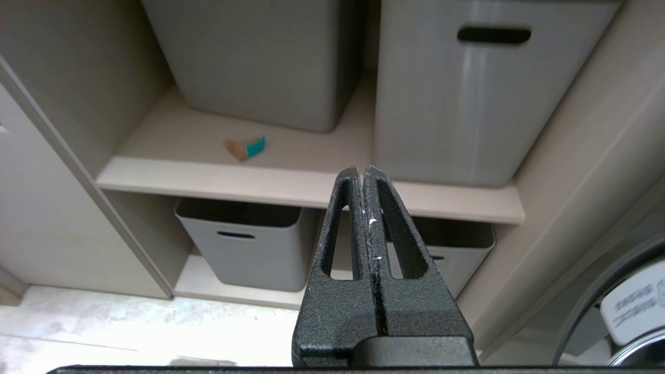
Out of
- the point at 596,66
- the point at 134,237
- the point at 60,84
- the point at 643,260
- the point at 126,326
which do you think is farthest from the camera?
the point at 126,326

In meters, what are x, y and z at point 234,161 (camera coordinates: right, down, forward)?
(-0.179, -0.049, 0.609)

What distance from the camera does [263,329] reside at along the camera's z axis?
0.840 m

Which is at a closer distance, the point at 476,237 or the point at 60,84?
the point at 60,84

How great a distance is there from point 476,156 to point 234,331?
70.3cm

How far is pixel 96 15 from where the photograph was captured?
53.9 centimetres

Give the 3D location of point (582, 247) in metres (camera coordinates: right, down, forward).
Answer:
(0.359, 0.086, 0.468)

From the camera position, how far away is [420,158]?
52.1 cm

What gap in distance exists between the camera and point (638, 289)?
0.303 meters

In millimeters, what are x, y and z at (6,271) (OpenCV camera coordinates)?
(-830, 214, 837)

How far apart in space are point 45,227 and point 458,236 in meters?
0.882

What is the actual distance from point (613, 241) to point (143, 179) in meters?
0.712

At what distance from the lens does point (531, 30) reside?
35.9cm

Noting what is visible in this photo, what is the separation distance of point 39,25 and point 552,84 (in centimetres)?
68.1

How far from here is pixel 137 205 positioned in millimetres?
679

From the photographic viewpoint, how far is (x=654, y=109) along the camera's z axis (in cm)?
31.8

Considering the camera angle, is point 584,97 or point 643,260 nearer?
point 643,260

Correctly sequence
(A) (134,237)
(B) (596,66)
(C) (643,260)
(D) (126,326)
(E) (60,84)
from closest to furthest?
(C) (643,260) < (B) (596,66) < (E) (60,84) < (A) (134,237) < (D) (126,326)

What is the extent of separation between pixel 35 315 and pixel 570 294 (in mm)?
1198

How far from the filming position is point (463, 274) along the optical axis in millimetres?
700

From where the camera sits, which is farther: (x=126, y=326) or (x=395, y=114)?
(x=126, y=326)

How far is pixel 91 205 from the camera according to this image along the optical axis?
590mm

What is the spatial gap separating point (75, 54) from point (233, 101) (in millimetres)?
250
